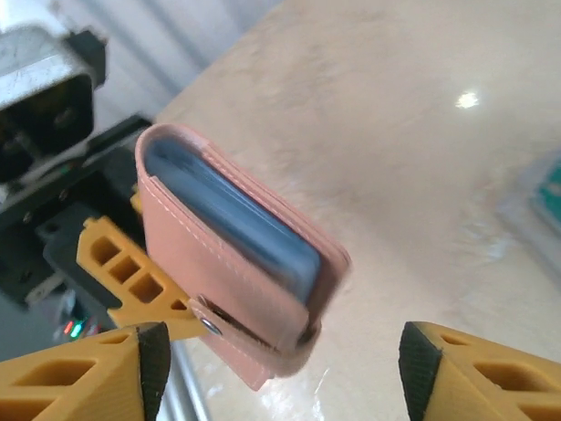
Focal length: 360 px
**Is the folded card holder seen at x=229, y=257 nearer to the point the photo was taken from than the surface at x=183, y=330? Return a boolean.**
True

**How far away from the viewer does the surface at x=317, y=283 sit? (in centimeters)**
10.0 centimeters, roughly.

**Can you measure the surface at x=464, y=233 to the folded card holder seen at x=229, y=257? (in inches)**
Best guess: 11.2 inches.

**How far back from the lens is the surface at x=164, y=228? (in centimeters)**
That's 11.4 centimeters.

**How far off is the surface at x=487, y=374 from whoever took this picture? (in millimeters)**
The surface at x=487, y=374 sits about 71 millimeters away.

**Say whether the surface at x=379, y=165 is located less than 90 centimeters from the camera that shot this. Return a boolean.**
True

